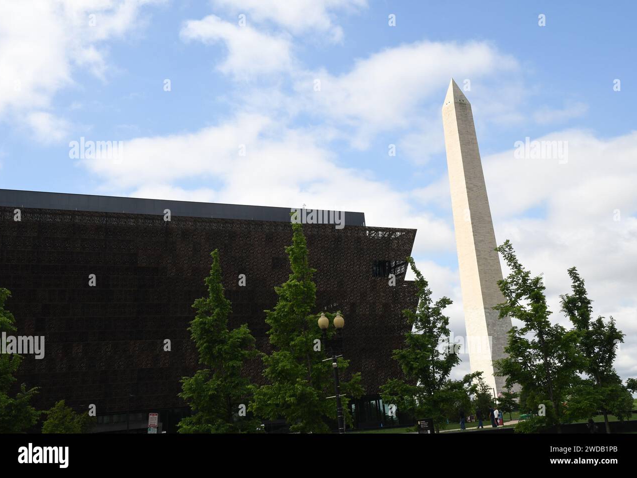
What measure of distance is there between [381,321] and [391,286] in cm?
387

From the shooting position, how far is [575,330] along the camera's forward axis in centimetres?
2891

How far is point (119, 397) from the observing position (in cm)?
5229

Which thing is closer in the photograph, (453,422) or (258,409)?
(258,409)

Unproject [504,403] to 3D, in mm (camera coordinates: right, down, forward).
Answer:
(9284, 8177, 28793)

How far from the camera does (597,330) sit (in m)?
34.3

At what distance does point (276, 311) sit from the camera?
3136 centimetres

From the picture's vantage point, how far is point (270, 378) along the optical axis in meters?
30.2

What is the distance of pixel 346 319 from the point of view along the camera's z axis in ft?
195

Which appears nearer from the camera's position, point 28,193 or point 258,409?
point 258,409

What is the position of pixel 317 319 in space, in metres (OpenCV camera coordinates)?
(-0.05, 4.38, 31.33)

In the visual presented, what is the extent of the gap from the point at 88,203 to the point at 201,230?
1488 centimetres

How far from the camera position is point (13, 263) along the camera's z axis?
50747 mm

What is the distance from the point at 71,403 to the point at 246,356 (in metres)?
27.3

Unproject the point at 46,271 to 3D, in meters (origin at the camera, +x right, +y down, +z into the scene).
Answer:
(-24.24, 2.87, 51.41)

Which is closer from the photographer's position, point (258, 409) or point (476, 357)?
point (258, 409)

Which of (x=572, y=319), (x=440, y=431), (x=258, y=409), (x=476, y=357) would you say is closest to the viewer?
(x=258, y=409)

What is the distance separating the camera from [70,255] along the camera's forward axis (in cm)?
5213

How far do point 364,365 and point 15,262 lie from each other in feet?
113

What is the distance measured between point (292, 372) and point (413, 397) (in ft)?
24.3

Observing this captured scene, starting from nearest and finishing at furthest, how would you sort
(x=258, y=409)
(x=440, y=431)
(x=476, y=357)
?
(x=258, y=409) → (x=440, y=431) → (x=476, y=357)

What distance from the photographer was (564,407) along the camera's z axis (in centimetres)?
2764

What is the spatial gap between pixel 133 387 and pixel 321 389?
1139 inches
